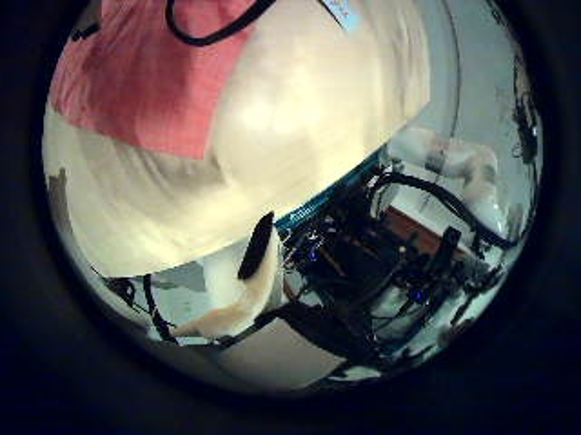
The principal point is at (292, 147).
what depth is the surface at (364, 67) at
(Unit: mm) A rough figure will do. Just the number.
145
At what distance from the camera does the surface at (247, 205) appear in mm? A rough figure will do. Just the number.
124
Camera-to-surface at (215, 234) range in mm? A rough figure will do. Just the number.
115
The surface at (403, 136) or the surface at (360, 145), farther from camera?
surface at (403, 136)
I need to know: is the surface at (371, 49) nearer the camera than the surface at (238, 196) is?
No.
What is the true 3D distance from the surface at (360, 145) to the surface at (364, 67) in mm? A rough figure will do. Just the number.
107
